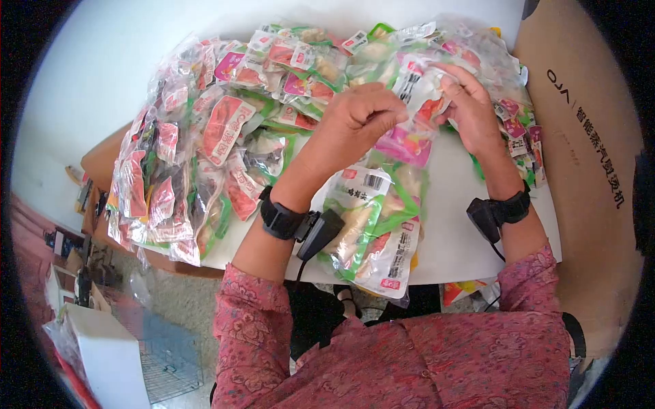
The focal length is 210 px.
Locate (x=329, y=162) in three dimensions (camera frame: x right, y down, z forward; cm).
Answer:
(-0.1, -4.2, 20.5)

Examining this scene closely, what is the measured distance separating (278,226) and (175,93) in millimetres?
387

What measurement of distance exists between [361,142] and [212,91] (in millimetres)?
375

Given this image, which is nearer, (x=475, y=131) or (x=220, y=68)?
(x=475, y=131)

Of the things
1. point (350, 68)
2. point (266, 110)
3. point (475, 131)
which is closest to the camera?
point (475, 131)

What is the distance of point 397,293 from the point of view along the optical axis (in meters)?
0.233

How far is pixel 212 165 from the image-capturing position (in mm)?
338

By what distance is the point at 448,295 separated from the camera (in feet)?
2.606

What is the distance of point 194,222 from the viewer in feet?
0.982

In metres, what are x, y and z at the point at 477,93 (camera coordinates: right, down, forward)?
(0.175, -0.133, 0.179)

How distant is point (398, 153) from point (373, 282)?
162mm

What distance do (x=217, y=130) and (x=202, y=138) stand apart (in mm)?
38

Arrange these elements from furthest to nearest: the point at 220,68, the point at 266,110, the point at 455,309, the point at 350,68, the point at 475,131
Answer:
1. the point at 455,309
2. the point at 350,68
3. the point at 266,110
4. the point at 220,68
5. the point at 475,131

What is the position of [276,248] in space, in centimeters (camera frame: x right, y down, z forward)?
(-6.3, 5.2, 23.8)

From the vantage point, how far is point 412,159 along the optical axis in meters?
0.246

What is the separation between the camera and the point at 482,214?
0.230 m

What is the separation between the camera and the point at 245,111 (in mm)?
350

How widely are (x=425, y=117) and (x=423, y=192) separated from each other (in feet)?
0.340

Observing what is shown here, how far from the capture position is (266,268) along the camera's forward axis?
9.34 inches

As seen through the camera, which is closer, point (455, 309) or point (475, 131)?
point (475, 131)

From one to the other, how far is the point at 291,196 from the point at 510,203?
0.908ft

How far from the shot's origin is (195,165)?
1.128 ft
